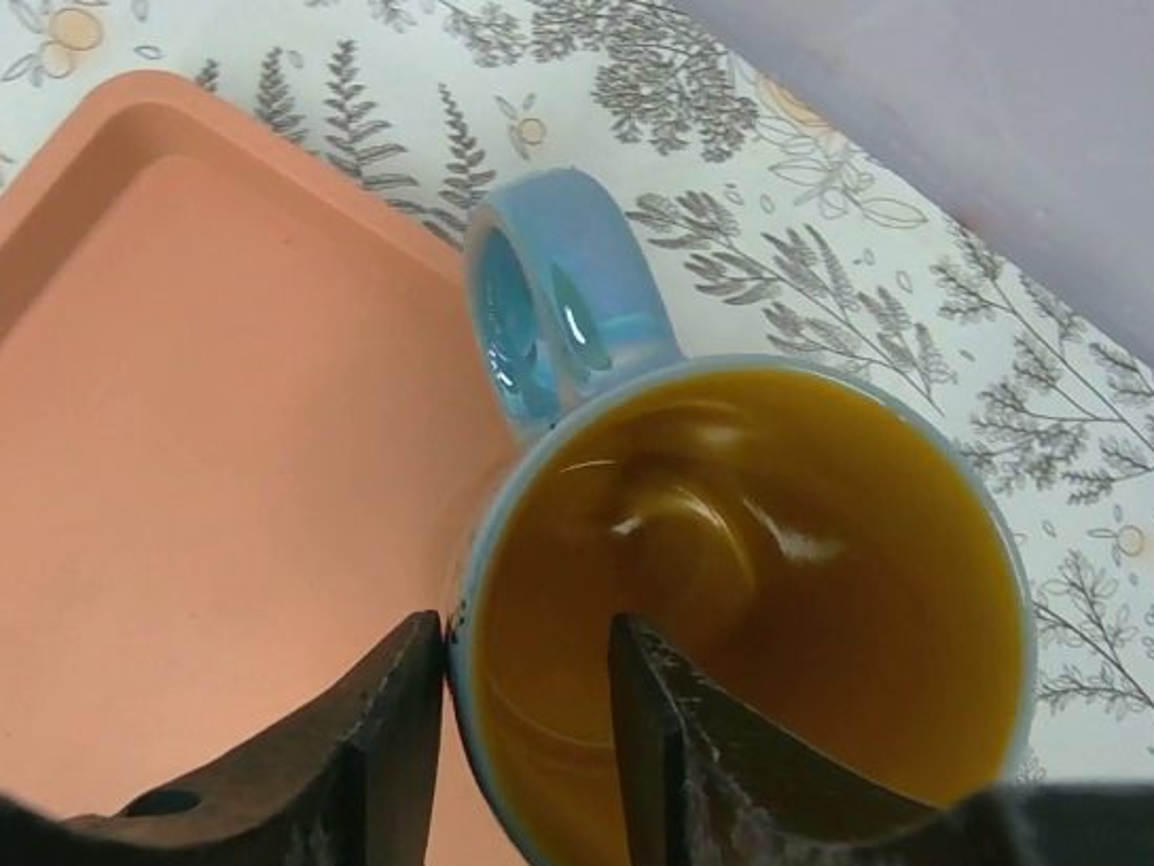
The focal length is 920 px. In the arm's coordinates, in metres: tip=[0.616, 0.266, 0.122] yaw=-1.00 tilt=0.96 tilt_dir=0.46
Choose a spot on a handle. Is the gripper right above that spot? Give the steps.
Handle: pixel (547, 297)
Going straight down, the gripper lands at: (475, 613)
Offset right in the image ≈ 0.001 m
Offset up in the image ≈ 0.050 m
Image right, in the arm's axes = (cos(yaw), sin(yaw)) = (cos(-1.00), sin(-1.00)) = (0.540, -0.841)
Image up, in the arm's axes = (-sin(yaw), cos(yaw)) = (0.841, 0.540)
Move = offset right × image right + offset up × image up = 0.001 × (0.540, -0.841) + 0.050 × (0.841, 0.540) = (0.043, 0.026) m
Goal = tip + move = (0.616, 0.266) + (0.043, 0.026) = (0.659, 0.292) m
Distance to move = √(0.043² + 0.026²) = 0.050 m
Lined up (within 0.02 m)? 0.050 ≥ 0.02, so no
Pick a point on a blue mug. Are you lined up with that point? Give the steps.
Blue mug: pixel (748, 572)
Going straight down, the gripper lands at: (475, 613)
Offset right in the image ≈ 0.047 m
Offset up in the image ≈ 0.009 m
Image right, in the arm's axes = (cos(yaw), sin(yaw)) = (cos(-1.00), sin(-1.00)) = (0.540, -0.841)
Image up, in the arm's axes = (-sin(yaw), cos(yaw)) = (0.841, 0.540)
Move = offset right × image right + offset up × image up = 0.047 × (0.540, -0.841) + 0.009 × (0.841, 0.540) = (0.033, -0.035) m
Goal = tip + move = (0.616, 0.266) + (0.033, -0.035) = (0.649, 0.231) m
Distance to move = √(0.033² + (-0.035)²) = 0.048 m
Lined up (within 0.02 m)? 0.048 ≥ 0.02, so no
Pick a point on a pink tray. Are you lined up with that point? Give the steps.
Pink tray: pixel (49, 424)
Going straight down, the gripper lands at: (475, 613)
Offset right in the image ≈ -0.107 m
Offset up in the image ≈ 0.048 m
Image right, in the arm's axes = (cos(yaw), sin(yaw)) = (cos(-1.00), sin(-1.00)) = (0.540, -0.841)
Image up, in the arm's axes = (-sin(yaw), cos(yaw)) = (0.841, 0.540)
Move = offset right × image right + offset up × image up = -0.107 × (0.540, -0.841) + 0.048 × (0.841, 0.540) = (-0.017, 0.116) m
Goal = tip + move = (0.616, 0.266) + (-0.017, 0.116) = (0.599, 0.382) m
Distance to move = √((-0.017)² + 0.116²) = 0.117 m
Lined up (within 0.02 m)? 0.117 ≥ 0.02, so no
